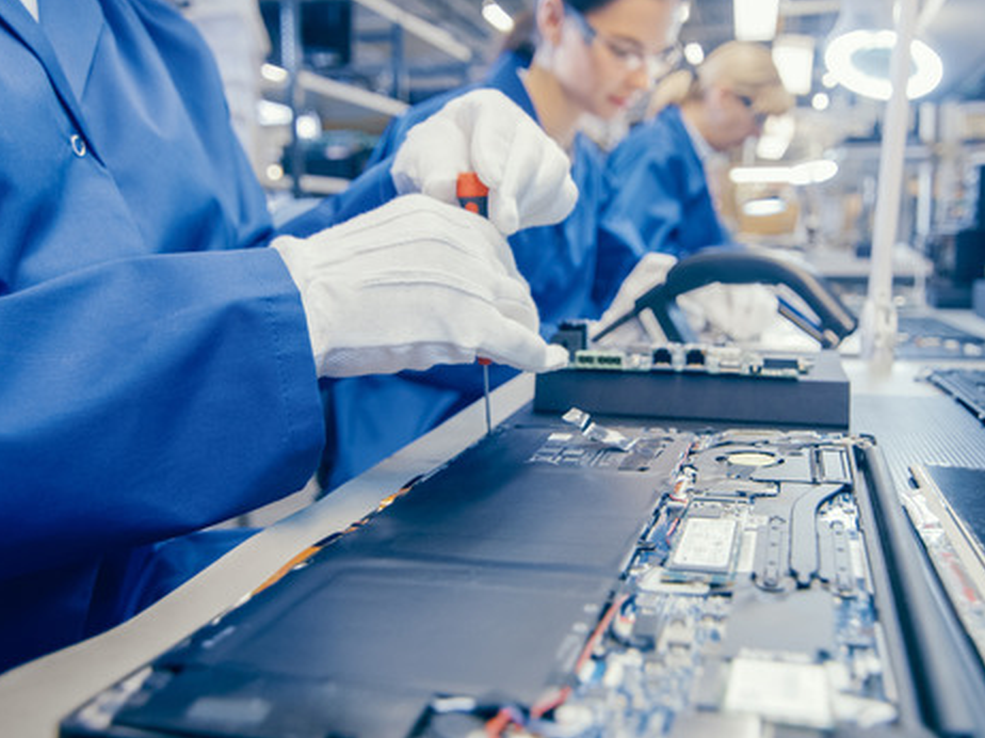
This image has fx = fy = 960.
### How far away does the white glove seen at <414, 293> sit from the point where this was shot, in m?
~0.523 m

### Distance of the woman with dark hair seen at <555, 88> from the lens, in m?
~1.288 m

### What's the white glove seen at <414, 293>'s width, in m?
~0.095 m

